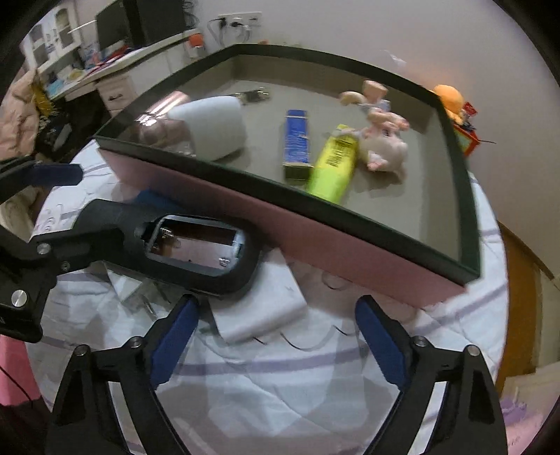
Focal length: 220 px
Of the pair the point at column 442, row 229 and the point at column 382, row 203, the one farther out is the point at column 382, row 203.
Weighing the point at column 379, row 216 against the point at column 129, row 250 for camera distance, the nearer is the point at column 129, row 250.
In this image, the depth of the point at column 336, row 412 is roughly 3.6 in.
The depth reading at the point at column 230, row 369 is 4.1 in.
